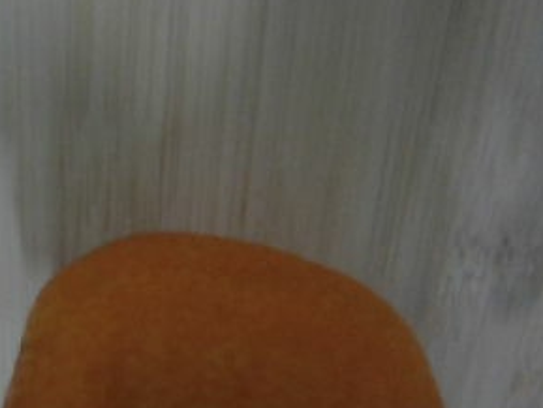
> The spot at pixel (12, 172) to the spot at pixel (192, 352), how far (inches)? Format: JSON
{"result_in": 2}
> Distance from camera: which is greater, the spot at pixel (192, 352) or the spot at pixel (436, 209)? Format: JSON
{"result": "spot at pixel (436, 209)"}
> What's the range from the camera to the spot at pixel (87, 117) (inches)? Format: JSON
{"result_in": 6}
